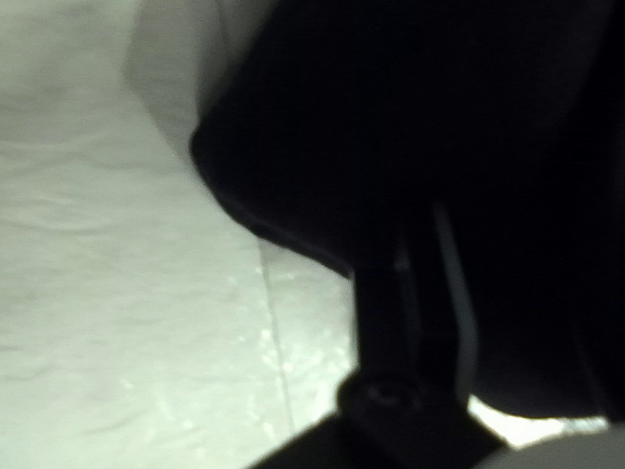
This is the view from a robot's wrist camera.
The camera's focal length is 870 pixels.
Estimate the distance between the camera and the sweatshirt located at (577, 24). 0.169 metres
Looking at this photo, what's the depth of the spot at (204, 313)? 0.190 metres
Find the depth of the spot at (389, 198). 0.175 metres
